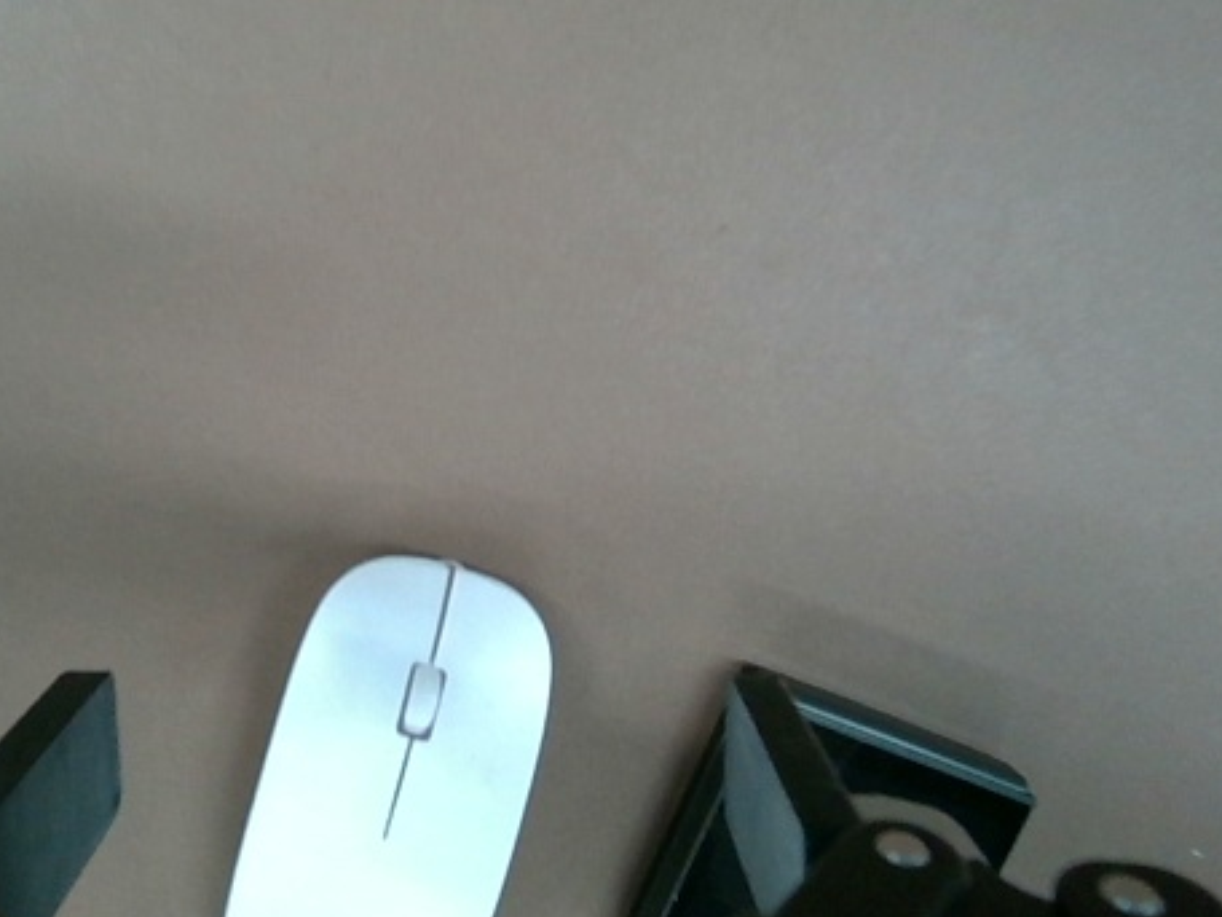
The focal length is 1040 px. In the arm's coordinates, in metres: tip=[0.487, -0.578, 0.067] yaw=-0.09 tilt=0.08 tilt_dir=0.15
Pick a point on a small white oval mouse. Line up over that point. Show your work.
Small white oval mouse: pixel (392, 765)
Going straight down, the gripper lands at: (419, 635)
Gap right in the picture: about -0.007 m
Gap up in the picture: about -0.026 m
Picture right, in the arm's axes = (cos(yaw), sin(yaw)) = (cos(-0.09), sin(-0.09)) = (0.996, -0.090)
Picture up, in the arm's axes = (-sin(yaw), cos(yaw)) = (0.090, 0.996)
Move = gap right * picture right + gap up * picture up = -0.007 * (0.996, -0.090) + (-0.026) * (0.090, 0.996) = (-0.009, -0.025) m
New position = tip + move = (0.487, -0.578) + (-0.009, -0.025) = (0.478, -0.603) m
Distance to move = sqrt((-0.009)^2 + (-0.025)^2) = 0.027 m
Lined up to begin with (within 0.02 m)? 0.027 >= 0.02, so no
